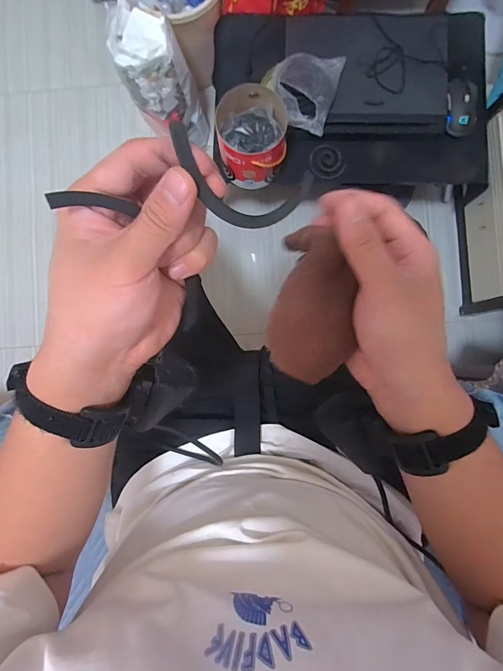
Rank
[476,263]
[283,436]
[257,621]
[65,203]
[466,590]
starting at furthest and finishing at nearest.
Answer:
[476,263] > [283,436] > [466,590] > [257,621] > [65,203]

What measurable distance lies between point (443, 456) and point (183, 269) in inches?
8.22

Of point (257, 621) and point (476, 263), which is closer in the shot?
point (257, 621)

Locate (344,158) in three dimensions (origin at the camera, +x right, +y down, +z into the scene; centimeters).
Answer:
(20.2, -38.3, 75.2)

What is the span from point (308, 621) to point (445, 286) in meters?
1.031

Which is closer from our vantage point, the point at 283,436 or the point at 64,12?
the point at 283,436

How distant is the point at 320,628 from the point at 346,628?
0.57 inches

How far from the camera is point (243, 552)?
248 mm

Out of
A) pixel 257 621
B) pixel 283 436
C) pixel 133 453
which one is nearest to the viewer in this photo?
pixel 257 621

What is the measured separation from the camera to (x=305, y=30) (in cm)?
73.0

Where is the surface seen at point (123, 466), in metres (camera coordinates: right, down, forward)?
(-0.169, 0.172, 0.459)

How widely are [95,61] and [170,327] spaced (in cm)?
122.1

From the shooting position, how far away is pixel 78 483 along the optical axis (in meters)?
0.247

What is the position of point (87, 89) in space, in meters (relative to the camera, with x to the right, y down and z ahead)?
(-0.498, -0.747, 1.057)

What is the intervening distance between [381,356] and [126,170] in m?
0.177

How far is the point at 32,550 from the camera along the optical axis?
25.1cm

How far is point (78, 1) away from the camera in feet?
3.325

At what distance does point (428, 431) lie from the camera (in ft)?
0.748

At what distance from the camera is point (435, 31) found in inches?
27.67

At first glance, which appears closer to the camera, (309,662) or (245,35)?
(309,662)

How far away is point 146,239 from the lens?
0.573 ft

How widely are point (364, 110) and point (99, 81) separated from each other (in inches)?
32.41

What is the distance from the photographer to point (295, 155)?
75.8 cm
